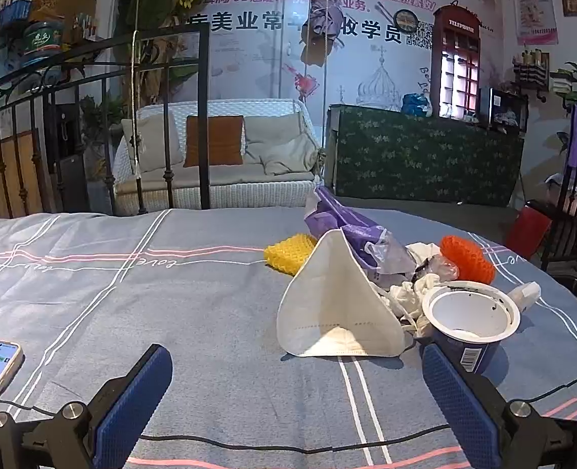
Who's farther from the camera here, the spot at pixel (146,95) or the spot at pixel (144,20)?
The spot at pixel (146,95)
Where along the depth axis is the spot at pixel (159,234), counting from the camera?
Approximately 0.51 m
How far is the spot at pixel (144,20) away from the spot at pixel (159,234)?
Approximately 1.95 m
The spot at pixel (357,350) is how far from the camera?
Approximately 0.25 m
